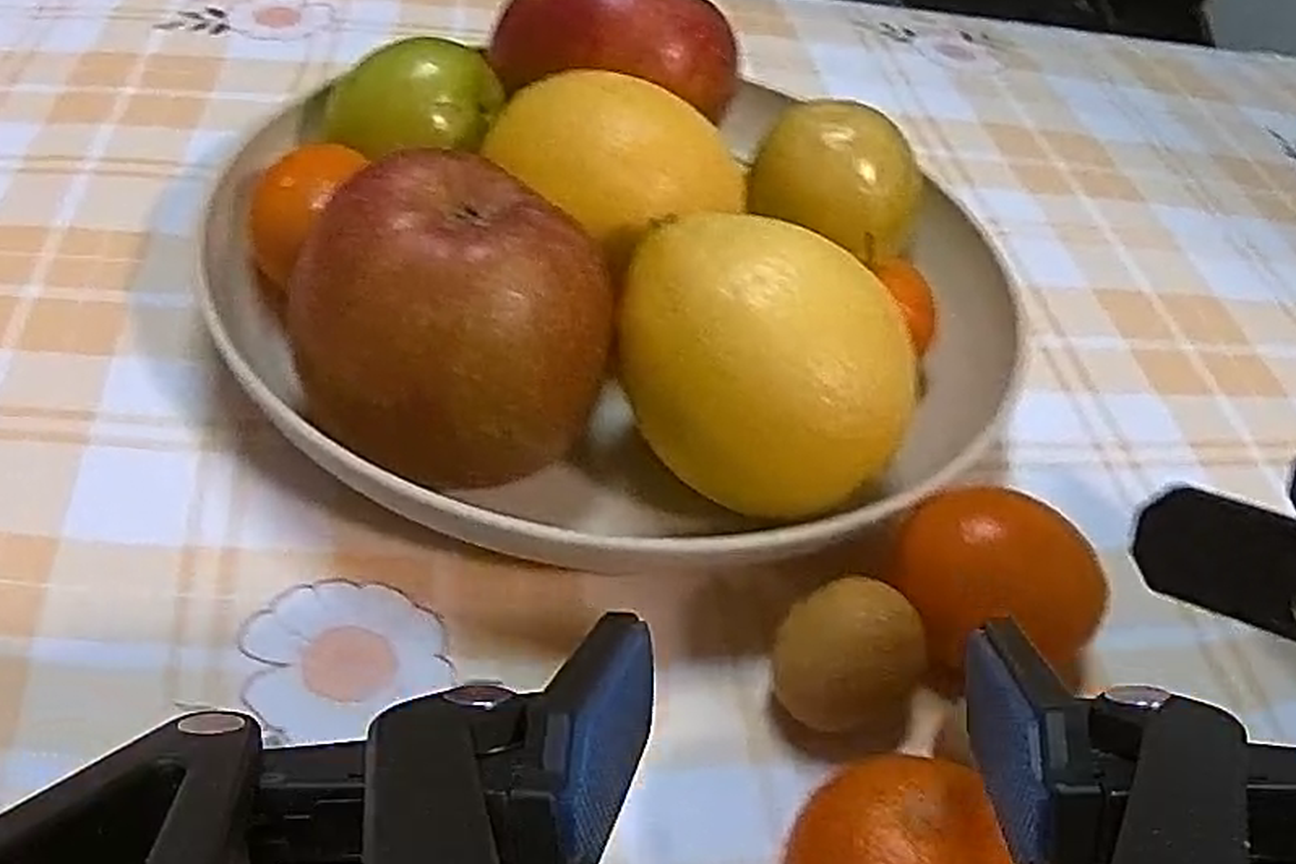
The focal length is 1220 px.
1. With x increasing rightward in the image, would sorting the list [the green fruit seen at (416, 96), the yellow-green fruit seen at (837, 177)] by descending x leave it unchanged?
no
2. With pixel rows counted downward from the top edge, which has the larger row number, the orange mandarin seen at (999, 574) or the yellow-green fruit seen at (837, 177)?
the orange mandarin
3. Pushing the green fruit seen at (416, 96) in a straight line until it touches the yellow-green fruit seen at (837, 177): which way does the green fruit seen at (416, 96) travel in the camera's view, left or right?
right
4. After mirroring the image top-to-bottom, is the beige bowl seen at (975, 380) on the left or right side?
right
